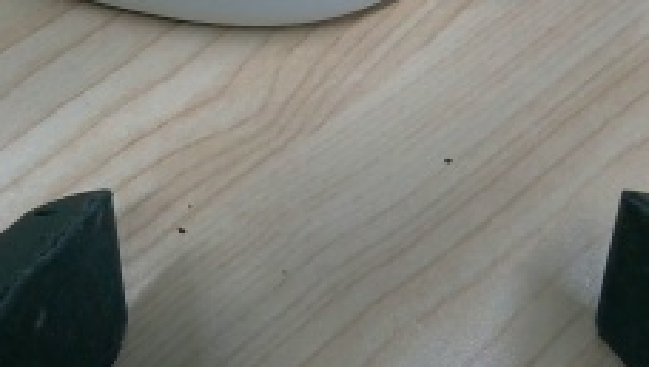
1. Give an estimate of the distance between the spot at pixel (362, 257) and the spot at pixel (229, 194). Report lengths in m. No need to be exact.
0.03 meters
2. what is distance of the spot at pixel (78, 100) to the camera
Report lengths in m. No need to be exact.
0.12 meters
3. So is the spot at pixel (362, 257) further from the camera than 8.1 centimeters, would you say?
yes
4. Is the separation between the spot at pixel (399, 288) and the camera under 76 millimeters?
no
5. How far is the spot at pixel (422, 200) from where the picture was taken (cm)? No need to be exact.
11 centimeters
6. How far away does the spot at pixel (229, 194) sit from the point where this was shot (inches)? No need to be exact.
4 inches
